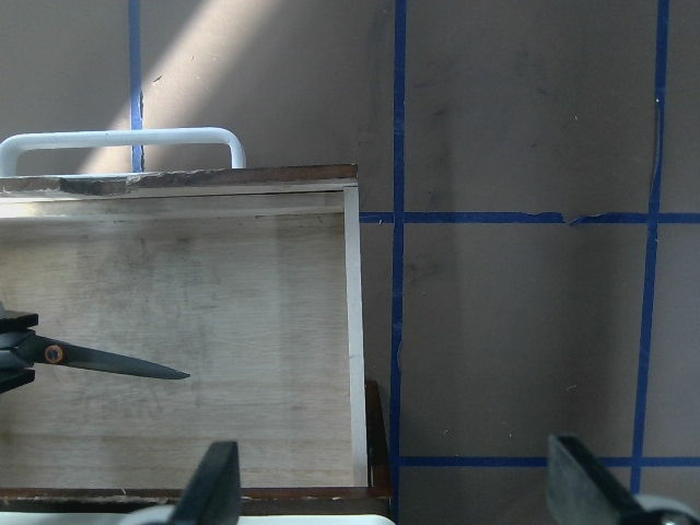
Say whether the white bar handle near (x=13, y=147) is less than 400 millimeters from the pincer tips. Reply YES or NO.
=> YES
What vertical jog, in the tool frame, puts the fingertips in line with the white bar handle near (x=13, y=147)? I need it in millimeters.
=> up 116 millimeters
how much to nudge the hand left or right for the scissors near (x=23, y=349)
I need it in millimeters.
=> left 202 millimeters
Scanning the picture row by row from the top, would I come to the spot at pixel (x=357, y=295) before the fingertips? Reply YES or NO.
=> YES
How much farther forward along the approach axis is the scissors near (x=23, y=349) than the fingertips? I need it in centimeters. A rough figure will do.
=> roughly 13 centimeters
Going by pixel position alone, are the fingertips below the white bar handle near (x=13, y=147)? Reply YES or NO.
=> YES
